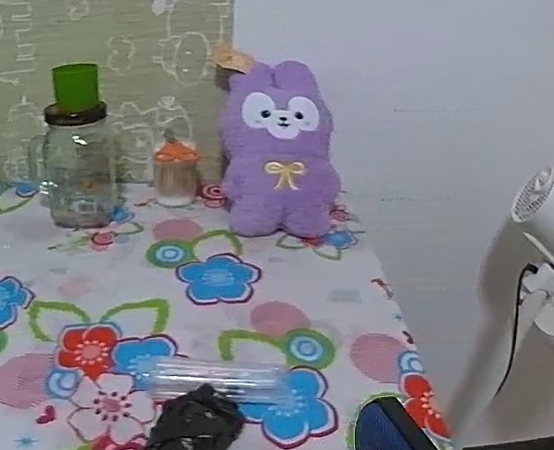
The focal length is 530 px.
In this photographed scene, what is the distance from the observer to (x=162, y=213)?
63.9 centimetres

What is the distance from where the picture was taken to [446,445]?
1.186 feet

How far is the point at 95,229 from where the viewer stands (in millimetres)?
591

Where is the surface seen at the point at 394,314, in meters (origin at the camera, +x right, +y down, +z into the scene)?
(0.117, 0.084, 0.502)

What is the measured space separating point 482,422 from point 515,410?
86mm

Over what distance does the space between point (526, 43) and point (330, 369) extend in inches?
22.92

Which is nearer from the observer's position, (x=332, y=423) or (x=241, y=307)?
(x=332, y=423)

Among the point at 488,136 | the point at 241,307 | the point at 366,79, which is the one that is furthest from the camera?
the point at 488,136

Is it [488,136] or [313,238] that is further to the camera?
[488,136]

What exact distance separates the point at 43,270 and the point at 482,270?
0.703 m

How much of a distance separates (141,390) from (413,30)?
1.883 ft

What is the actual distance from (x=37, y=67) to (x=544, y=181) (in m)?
0.705

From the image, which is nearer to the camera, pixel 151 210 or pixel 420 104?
pixel 151 210

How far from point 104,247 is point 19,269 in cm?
9.7

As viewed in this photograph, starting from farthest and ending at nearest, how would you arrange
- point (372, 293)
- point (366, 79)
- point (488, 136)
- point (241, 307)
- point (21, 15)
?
1. point (488, 136)
2. point (366, 79)
3. point (21, 15)
4. point (372, 293)
5. point (241, 307)

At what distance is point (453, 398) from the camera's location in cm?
100.6

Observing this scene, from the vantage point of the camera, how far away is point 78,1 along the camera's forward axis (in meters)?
0.601

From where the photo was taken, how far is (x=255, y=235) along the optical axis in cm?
60.8

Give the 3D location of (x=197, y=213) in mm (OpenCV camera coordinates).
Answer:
(-99, -14, 647)

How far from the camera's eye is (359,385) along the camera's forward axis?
40.9 cm

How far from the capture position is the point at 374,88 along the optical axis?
2.311ft

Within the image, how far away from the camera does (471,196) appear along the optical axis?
0.798m

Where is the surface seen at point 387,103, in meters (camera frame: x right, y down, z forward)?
(0.161, -0.168, 0.717)
